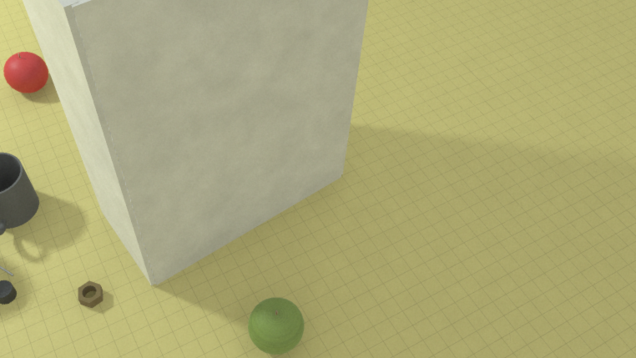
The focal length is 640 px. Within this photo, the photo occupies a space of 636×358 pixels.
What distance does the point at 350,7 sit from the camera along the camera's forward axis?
2.612 ft

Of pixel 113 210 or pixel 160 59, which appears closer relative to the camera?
pixel 160 59

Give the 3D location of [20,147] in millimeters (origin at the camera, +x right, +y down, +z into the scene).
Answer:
(-516, -55, 1096)

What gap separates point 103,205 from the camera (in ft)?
3.191

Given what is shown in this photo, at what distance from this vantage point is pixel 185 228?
2.943ft

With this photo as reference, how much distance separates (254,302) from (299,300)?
6.7 cm

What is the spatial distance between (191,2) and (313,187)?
482mm

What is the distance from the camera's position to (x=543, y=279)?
0.999 metres

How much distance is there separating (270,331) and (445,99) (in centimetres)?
60.1

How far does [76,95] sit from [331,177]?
18.94 inches

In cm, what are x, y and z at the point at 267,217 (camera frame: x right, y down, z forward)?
(-8.1, 6.2, 102.8)

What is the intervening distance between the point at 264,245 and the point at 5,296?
0.383 m

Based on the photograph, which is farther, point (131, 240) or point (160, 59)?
point (131, 240)

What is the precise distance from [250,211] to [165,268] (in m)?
0.153

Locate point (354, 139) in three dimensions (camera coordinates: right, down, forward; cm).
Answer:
(6.5, -7.0, 115.1)

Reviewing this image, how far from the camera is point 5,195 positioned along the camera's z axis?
93.8cm

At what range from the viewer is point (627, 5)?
143.7 centimetres

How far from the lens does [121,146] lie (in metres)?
0.703

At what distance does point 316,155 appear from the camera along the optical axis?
0.994 m

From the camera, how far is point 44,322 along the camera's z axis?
0.905m
